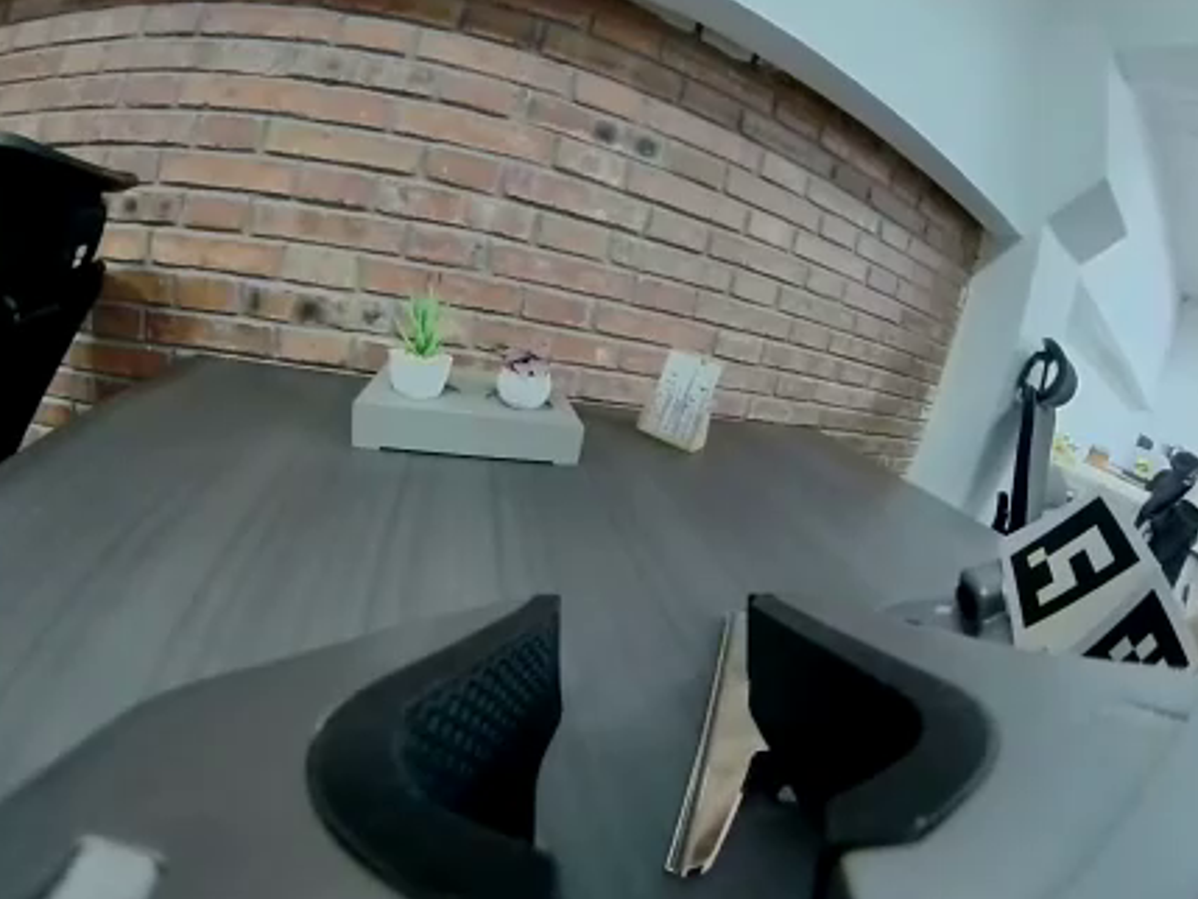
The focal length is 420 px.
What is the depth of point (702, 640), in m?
0.262
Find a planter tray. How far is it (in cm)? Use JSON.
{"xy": [462, 422], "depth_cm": 41.3}
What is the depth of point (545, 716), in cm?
9.6
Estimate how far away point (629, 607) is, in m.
0.279
